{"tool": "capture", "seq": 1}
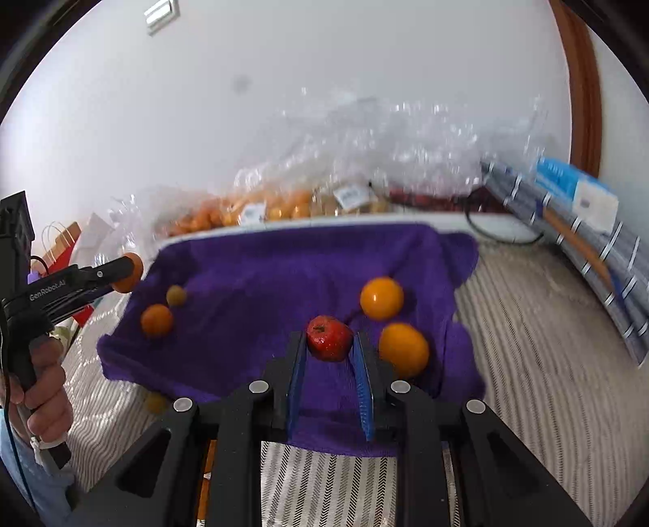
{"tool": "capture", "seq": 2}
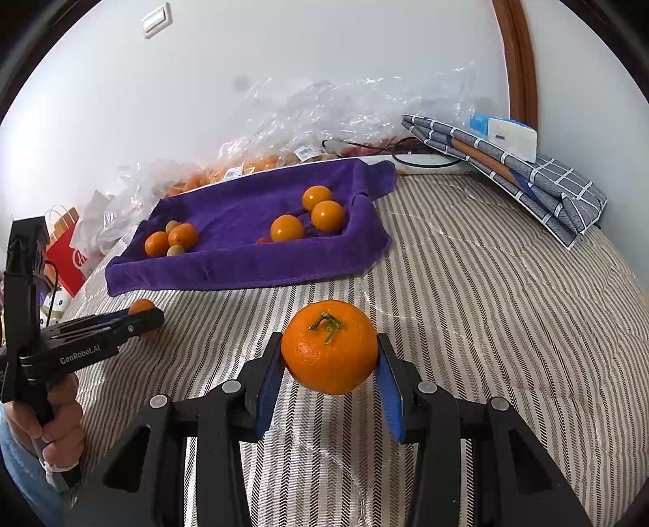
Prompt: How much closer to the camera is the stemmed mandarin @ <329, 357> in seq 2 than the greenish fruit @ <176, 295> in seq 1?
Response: 6.2 inches

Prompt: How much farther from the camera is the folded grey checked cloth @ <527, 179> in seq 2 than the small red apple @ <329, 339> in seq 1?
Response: 3.1 inches

